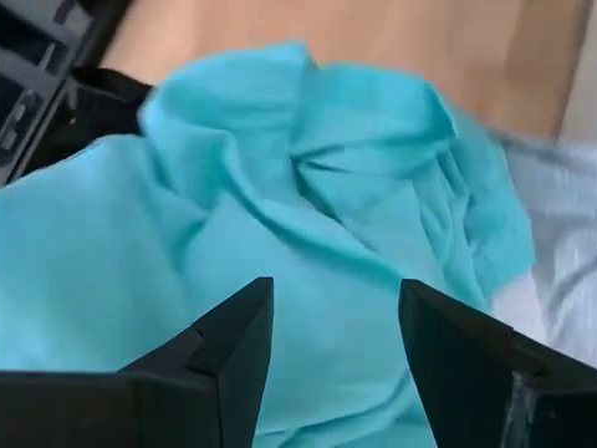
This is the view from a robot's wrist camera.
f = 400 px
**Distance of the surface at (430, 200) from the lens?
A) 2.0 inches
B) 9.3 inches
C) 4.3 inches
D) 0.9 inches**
B)

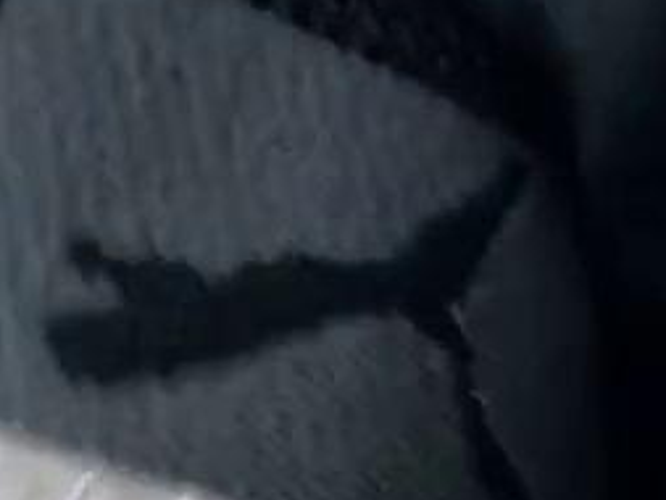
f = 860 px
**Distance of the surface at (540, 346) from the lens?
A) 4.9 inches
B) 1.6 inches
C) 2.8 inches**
C)

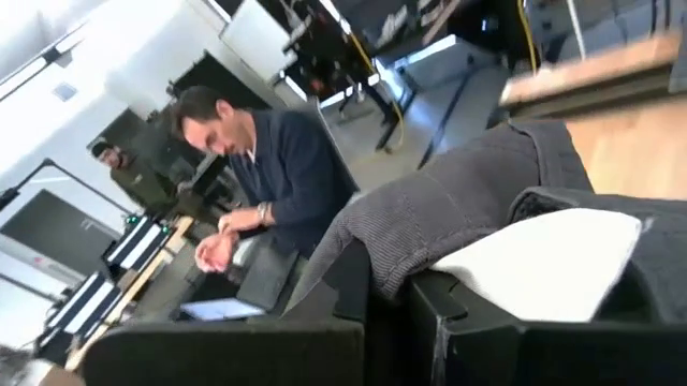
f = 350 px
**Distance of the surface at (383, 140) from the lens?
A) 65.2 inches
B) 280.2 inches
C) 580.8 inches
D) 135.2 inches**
D)

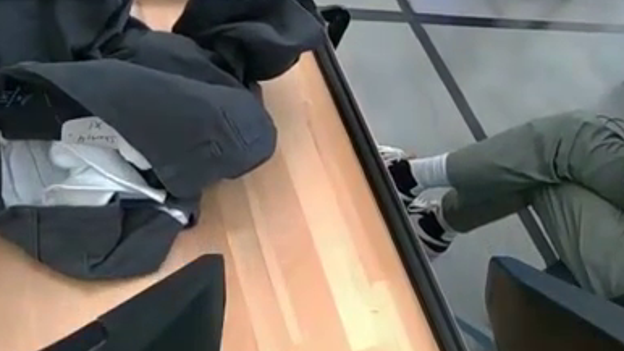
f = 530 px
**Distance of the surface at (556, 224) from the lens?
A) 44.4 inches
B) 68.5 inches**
A)

